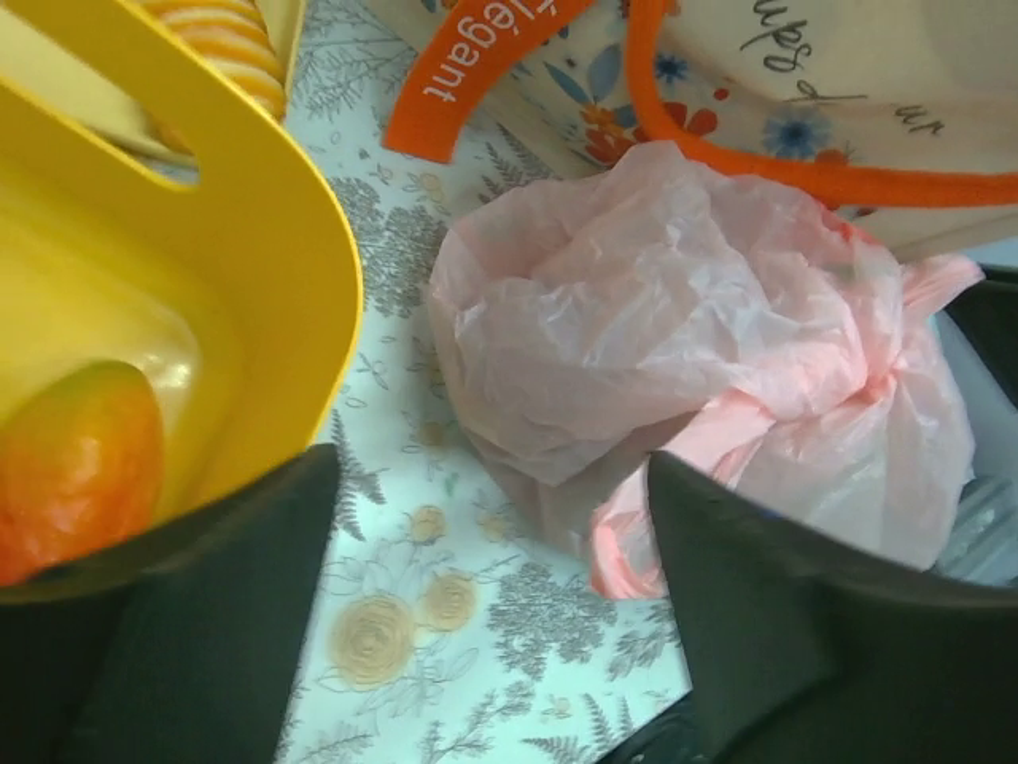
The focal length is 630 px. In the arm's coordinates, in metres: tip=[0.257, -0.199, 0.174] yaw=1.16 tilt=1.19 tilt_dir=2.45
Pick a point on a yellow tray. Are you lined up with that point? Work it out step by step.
Yellow tray: at (37, 64)
Spot straight below the gripper: (299, 490)
Offset right in the picture ≈ -0.115 m
Offset up in the picture ≈ 0.156 m
Picture right, in the arm's axes = (cos(yaw), sin(yaw)) = (cos(1.16), sin(1.16)) = (0.399, 0.917)
Picture up, in the arm's axes = (-sin(yaw), cos(yaw)) = (-0.917, 0.399)
Move = offset right × picture right + offset up × picture up = -0.115 × (0.399, 0.917) + 0.156 × (-0.917, 0.399) = (-0.189, -0.043) m
Goal = tip + move = (0.257, -0.199) + (-0.189, -0.043) = (0.068, -0.242) m
Distance to move = √((-0.189)² + (-0.043)²) = 0.194 m
Lined up (within 0.02 m)? 0.194 ≥ 0.02, so no
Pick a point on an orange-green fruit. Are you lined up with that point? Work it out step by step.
Orange-green fruit: at (83, 446)
Spot straight below the gripper: (299, 490)
Offset right in the picture ≈ -0.082 m
Offset up in the picture ≈ 0.007 m
Picture right, in the arm's axes = (cos(yaw), sin(yaw)) = (cos(1.16), sin(1.16)) = (0.399, 0.917)
Picture up, in the arm's axes = (-sin(yaw), cos(yaw)) = (-0.917, 0.399)
Move = offset right × picture right + offset up × picture up = -0.082 × (0.399, 0.917) + 0.007 × (-0.917, 0.399) = (-0.039, -0.072) m
Goal = tip + move = (0.257, -0.199) + (-0.039, -0.072) = (0.218, -0.271) m
Distance to move = √((-0.039)² + (-0.072)²) = 0.082 m
Lined up (within 0.02 m)? 0.082 ≥ 0.02, so no
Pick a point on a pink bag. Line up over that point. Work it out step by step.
Pink bag: at (644, 306)
Spot straight below the gripper: (299, 490)
Offset right in the picture ≈ 0.083 m
Offset up in the picture ≈ 0.065 m
Picture right, in the arm's axes = (cos(yaw), sin(yaw)) = (cos(1.16), sin(1.16)) = (0.399, 0.917)
Picture up, in the arm's axes = (-sin(yaw), cos(yaw)) = (-0.917, 0.399)
Move = offset right × picture right + offset up × picture up = 0.083 × (0.399, 0.917) + 0.065 × (-0.917, 0.399) = (-0.026, 0.102) m
Goal = tip + move = (0.257, -0.199) + (-0.026, 0.102) = (0.231, -0.097) m
Distance to move = √((-0.026)² + 0.102²) = 0.105 m
Already lined up (within 0.02 m)? 0.105 ≥ 0.02, so no
